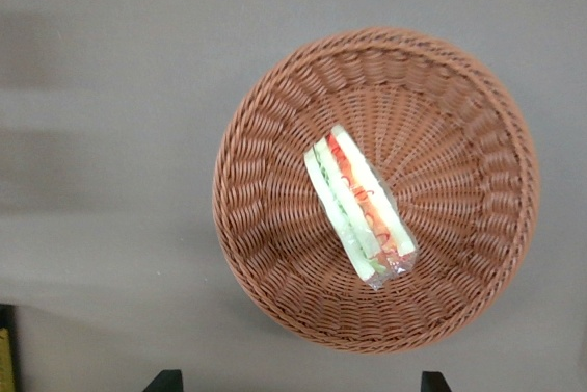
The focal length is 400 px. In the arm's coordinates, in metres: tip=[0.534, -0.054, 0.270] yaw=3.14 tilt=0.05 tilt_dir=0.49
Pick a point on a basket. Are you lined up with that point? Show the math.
Basket: at (467, 129)
Where the gripper would land: (333, 250)
Error right in the picture ≈ 0.129 m
Error up in the picture ≈ 0.119 m
Picture right, in the arm's axes = (cos(yaw), sin(yaw)) = (cos(3.14), sin(3.14)) = (-1.000, 0.002)
Picture up, in the arm's axes = (-sin(yaw), cos(yaw)) = (-0.002, -1.000)
Move = error right * picture right + error up * picture up = 0.129 * (-1.000, 0.002) + 0.119 * (-0.002, -1.000) = (-0.129, -0.119) m
Goal = tip + move = (0.534, -0.054) + (-0.129, -0.119) = (0.405, -0.173) m
Length of the move = sqrt((-0.129)^2 + (-0.119)^2) = 0.176 m
Lined up (within 0.02 m)? 0.176 >= 0.02, so no
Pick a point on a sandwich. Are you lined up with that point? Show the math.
Sandwich: at (358, 215)
Where the gripper would land: (333, 250)
Error right in the picture ≈ 0.024 m
Error up in the picture ≈ 0.047 m
Picture right, in the arm's axes = (cos(yaw), sin(yaw)) = (cos(3.14), sin(3.14)) = (-1.000, 0.002)
Picture up, in the arm's axes = (-sin(yaw), cos(yaw)) = (-0.002, -1.000)
Move = error right * picture right + error up * picture up = 0.024 * (-1.000, 0.002) + 0.047 * (-0.002, -1.000) = (-0.024, -0.047) m
Goal = tip + move = (0.534, -0.054) + (-0.024, -0.047) = (0.510, -0.101) m
Length of the move = sqrt((-0.024)^2 + (-0.047)^2) = 0.053 m
Lined up (within 0.02 m)? 0.053 >= 0.02, so no
